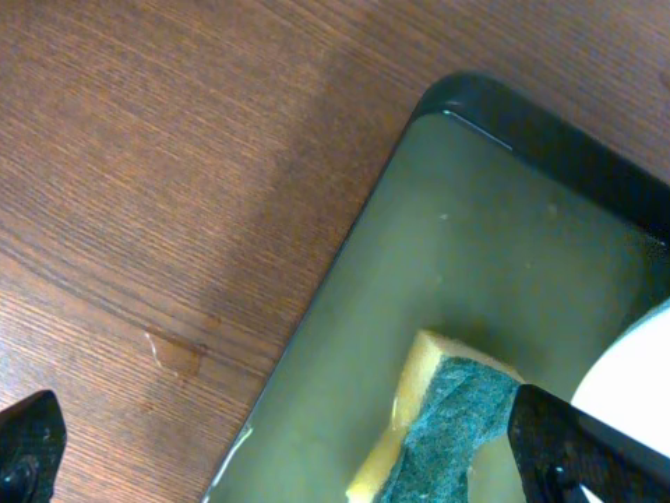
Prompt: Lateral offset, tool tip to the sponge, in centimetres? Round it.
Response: right by 7 cm

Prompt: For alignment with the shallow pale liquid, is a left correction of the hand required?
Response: nope

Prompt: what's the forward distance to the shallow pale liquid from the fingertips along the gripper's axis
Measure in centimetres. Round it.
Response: 13 cm

